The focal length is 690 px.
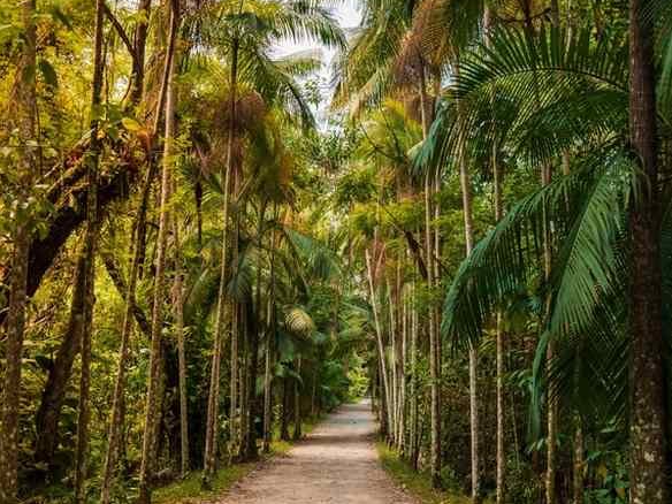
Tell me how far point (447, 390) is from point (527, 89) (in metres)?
12.4

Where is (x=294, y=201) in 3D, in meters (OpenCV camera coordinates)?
(-1.17, -1.40, 20.06)

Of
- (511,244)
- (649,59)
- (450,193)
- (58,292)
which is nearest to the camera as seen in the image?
(649,59)

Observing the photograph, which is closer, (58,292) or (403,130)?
(58,292)

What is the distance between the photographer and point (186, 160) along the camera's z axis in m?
13.9

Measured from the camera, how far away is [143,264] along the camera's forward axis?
10616 mm

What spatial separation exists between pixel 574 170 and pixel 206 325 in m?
18.6

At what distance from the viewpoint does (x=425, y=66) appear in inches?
544

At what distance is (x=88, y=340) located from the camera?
6975mm

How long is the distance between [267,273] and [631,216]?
2092 cm

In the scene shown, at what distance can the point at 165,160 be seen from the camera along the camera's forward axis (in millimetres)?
8486

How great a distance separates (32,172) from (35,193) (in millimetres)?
1250

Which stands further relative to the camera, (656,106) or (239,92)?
(239,92)

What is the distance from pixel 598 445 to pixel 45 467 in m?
5.74

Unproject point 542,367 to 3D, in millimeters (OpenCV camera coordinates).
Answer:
(1590, 890, 5200)

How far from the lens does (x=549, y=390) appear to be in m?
5.77

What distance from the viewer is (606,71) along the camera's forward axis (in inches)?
199

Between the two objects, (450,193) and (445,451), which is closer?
(450,193)

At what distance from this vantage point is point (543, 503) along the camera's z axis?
37.3ft

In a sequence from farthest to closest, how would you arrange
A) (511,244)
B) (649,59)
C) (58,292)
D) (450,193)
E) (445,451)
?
1. (445,451)
2. (450,193)
3. (58,292)
4. (511,244)
5. (649,59)

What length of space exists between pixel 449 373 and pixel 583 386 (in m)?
11.7

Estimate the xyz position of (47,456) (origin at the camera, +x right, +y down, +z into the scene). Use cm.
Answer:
(-337, 241, 830)

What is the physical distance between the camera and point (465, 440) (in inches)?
689
